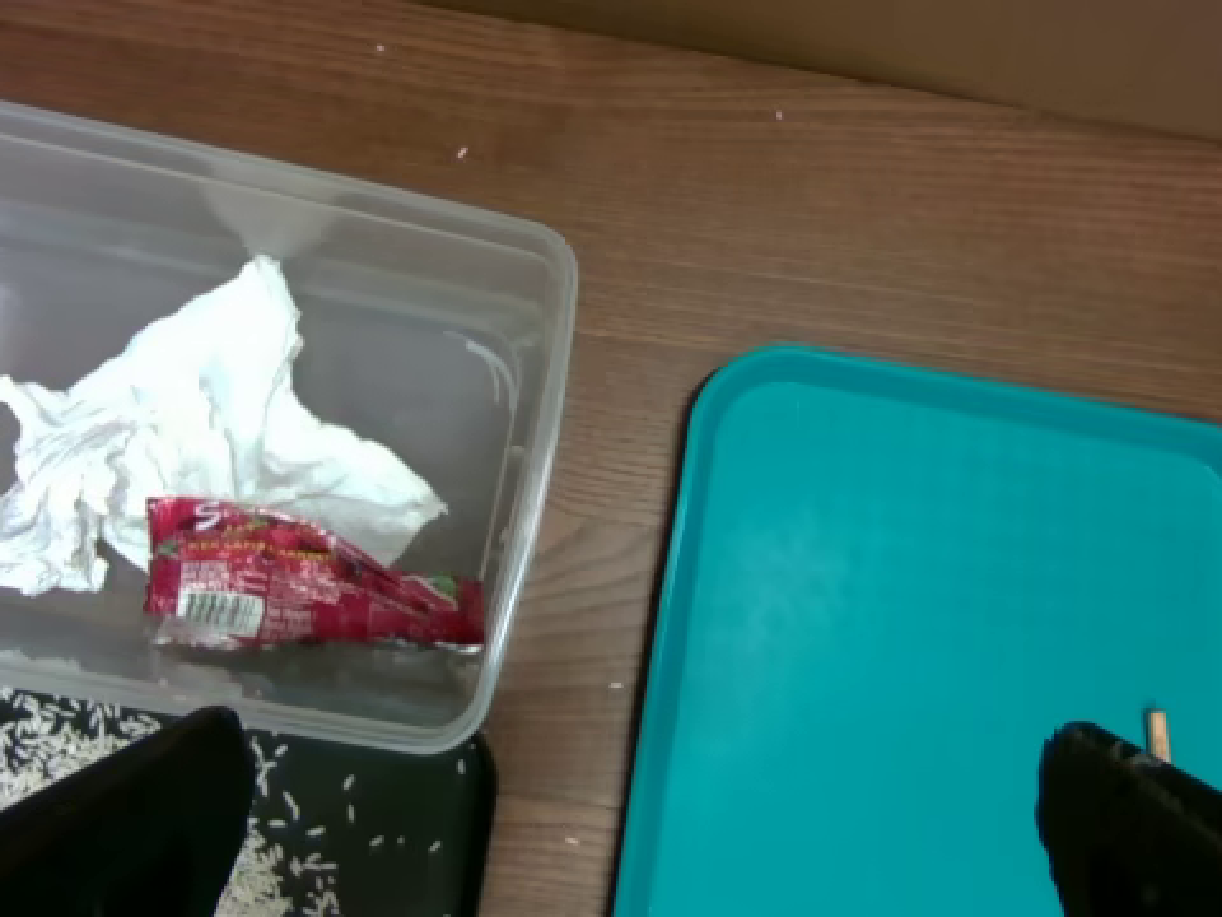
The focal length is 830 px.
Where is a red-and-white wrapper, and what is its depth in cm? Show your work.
Pixel: (258, 582)
Endpoints: (149, 571), (472, 580)
Size in the image = sqrt((472 - 149)^2 + (580 - 571)^2) = 323 px
True size: about 12.5 cm
Depth = focal length * true size / size in the image = 830 * 12.5 / 323 = 32.1 cm
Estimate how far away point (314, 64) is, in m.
0.406
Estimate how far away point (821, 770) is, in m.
0.368
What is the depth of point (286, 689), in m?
0.329
